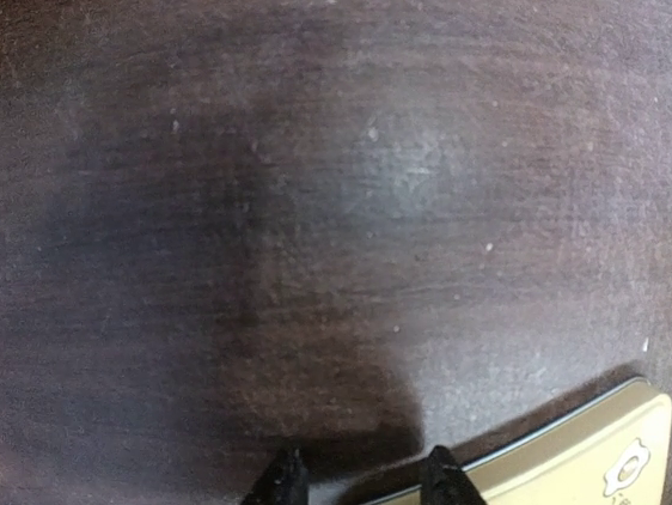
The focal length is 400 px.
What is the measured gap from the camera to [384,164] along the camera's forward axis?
3.36 inches

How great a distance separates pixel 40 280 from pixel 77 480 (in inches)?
2.42

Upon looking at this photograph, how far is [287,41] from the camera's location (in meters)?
0.08

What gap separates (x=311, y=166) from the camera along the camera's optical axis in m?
0.08

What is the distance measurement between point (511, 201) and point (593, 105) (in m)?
0.04

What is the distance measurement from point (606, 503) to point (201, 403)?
127 millimetres

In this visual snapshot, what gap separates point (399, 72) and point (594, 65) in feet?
0.19

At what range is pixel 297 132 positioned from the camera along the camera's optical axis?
0.08 metres

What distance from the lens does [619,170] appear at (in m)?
0.09

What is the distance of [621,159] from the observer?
90 mm

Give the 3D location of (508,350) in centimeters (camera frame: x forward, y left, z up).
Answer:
(9.5, -4.4, -2.5)

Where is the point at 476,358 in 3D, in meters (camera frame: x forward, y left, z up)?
(0.095, -0.035, -0.027)

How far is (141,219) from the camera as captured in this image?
0.270 ft

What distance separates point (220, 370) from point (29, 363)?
0.06 m

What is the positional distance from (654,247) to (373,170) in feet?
0.30

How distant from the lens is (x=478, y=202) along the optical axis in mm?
89

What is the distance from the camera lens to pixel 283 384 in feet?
0.30

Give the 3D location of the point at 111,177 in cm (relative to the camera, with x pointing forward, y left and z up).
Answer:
(8.0, 5.1, 1.7)
